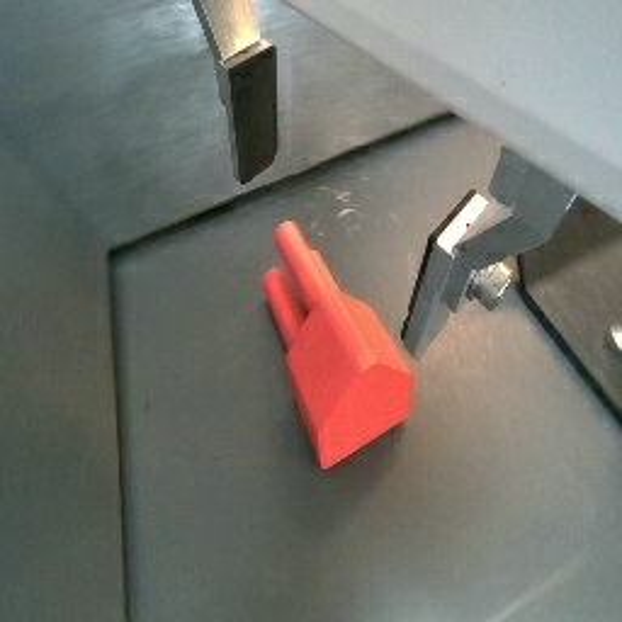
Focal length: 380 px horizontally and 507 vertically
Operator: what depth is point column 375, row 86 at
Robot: ~31 centimeters
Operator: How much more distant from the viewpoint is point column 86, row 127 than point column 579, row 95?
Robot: ~22 centimeters
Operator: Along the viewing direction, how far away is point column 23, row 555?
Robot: ~15 centimeters
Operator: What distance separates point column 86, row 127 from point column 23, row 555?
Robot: ~22 centimeters
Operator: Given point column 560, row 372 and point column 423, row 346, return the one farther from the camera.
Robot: point column 560, row 372
